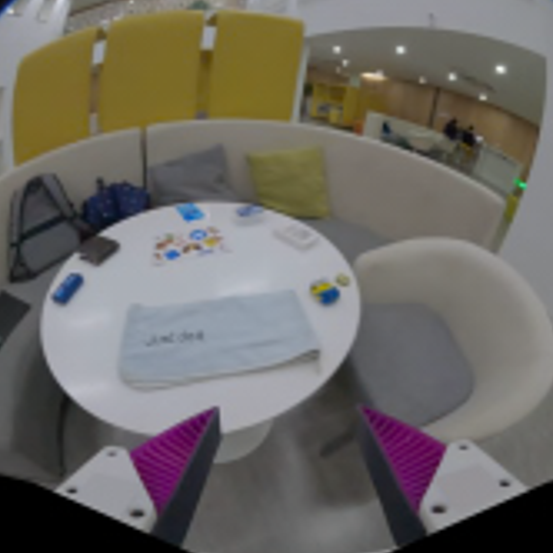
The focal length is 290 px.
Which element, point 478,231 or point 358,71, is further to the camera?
point 358,71

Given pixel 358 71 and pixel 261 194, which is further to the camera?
pixel 358 71

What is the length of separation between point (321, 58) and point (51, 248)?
7.71 meters

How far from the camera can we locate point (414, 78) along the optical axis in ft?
20.05

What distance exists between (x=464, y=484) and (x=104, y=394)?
0.53 metres

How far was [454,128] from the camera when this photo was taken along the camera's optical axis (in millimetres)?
6230

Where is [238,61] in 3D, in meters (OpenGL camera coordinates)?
(-0.241, 1.280, -1.354)

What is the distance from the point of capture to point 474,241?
45.82 inches

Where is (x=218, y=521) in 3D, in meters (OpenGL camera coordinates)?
(-0.219, -0.839, -0.724)

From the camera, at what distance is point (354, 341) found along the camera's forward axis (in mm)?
836

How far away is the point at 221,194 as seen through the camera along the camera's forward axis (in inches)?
56.59

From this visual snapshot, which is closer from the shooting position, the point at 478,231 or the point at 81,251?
the point at 81,251

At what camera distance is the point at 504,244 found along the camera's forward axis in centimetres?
221.4

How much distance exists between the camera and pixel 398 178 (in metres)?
1.33

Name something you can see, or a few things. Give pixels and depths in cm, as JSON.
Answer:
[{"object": "round white table", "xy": [124, 278], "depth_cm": 66.4}, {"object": "pale grey-white towel", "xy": [214, 338], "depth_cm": 53.7}, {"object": "white curved chair", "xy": [441, 304], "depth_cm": 94.1}]

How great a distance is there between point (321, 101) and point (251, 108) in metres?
6.63

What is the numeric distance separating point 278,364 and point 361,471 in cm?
78.9

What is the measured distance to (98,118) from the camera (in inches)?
47.63
